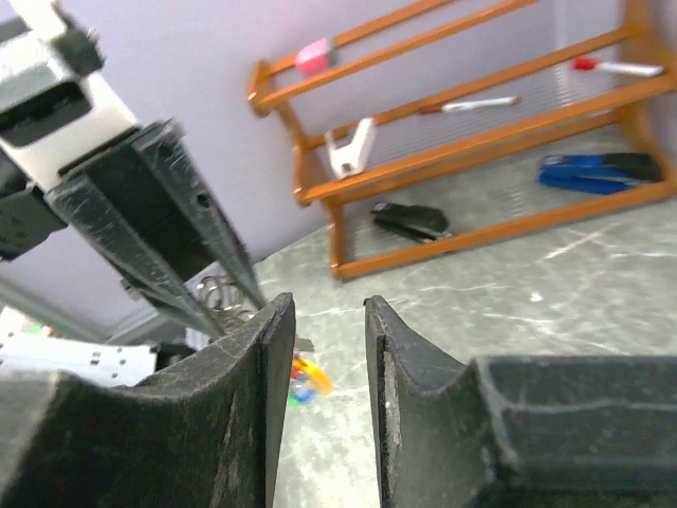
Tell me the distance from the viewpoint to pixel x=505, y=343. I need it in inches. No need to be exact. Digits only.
21

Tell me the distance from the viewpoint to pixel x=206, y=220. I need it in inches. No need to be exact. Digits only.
9

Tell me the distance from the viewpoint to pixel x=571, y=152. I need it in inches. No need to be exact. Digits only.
26

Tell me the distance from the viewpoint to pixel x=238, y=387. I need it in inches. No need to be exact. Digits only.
3

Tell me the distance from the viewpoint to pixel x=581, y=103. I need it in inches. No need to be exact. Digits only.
20

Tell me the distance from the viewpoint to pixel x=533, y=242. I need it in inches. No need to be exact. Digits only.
24

